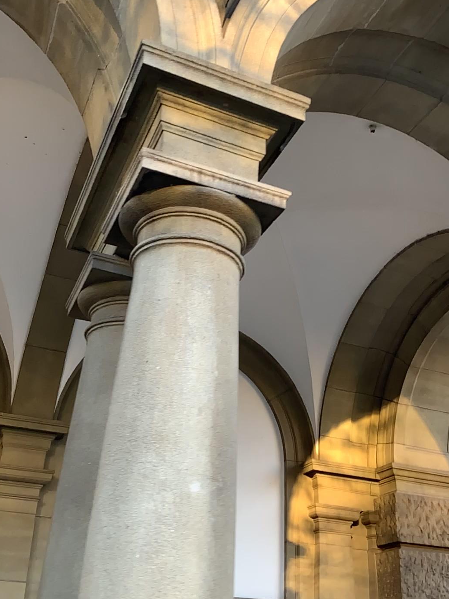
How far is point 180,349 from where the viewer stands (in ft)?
6.51

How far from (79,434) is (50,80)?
8.14 feet

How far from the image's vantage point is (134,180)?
224 centimetres

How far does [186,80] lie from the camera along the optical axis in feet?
7.57

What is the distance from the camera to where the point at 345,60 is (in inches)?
153

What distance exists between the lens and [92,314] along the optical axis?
286cm

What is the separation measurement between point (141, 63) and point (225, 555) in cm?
158

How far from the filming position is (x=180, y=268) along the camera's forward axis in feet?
6.89

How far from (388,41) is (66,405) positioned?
261 centimetres

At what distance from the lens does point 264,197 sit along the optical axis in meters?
2.24

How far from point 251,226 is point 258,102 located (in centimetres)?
44

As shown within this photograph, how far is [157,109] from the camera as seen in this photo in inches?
91.6

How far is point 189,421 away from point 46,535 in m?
0.89

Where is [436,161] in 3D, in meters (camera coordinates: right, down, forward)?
(1.43, -0.92, 4.55)

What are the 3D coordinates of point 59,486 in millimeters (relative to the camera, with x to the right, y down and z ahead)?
(-581, 662, 2497)

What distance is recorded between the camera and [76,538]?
91.9 inches

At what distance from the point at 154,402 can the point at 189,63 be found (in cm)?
116

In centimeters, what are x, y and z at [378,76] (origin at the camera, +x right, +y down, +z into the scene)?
(91, -132, 402)
